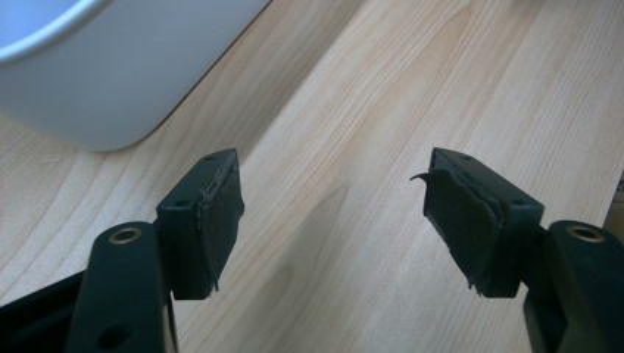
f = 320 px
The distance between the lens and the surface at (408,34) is 18.9 cm.
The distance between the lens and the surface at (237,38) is 17.8 cm.
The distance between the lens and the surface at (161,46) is 12.2 cm.
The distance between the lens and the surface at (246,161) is 16.0 cm.
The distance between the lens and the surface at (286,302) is 14.5 cm.
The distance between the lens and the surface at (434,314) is 14.9 cm.
